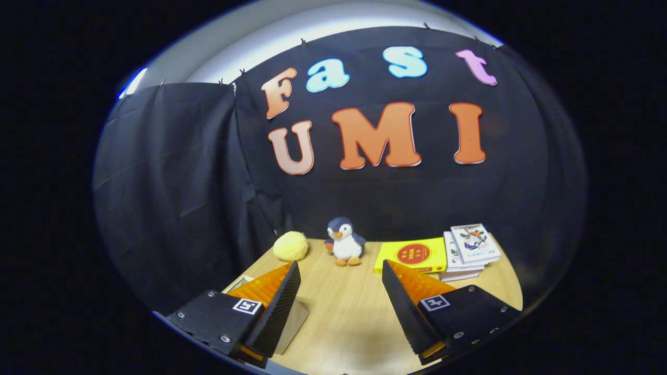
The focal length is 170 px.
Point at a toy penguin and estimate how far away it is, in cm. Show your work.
Pixel: (344, 242)
Edge pixels: (332, 244), (363, 237)
Apparent size = sqrt((363 - 332)^2 + (244 - 237)^2) = 32 px
Real size ≈ 12.5 cm
Depth = focal length * real size / apparent size = 170 * 12.5 / 32 = 66.4 cm
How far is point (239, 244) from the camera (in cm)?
101.0
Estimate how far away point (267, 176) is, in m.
1.056
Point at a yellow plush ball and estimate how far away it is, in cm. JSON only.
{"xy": [291, 246], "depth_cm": 68.6}
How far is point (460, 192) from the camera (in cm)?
61.2
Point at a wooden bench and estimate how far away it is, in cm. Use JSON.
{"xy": [354, 307], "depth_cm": 41.6}
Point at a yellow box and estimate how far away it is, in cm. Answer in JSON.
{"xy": [412, 255], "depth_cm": 53.4}
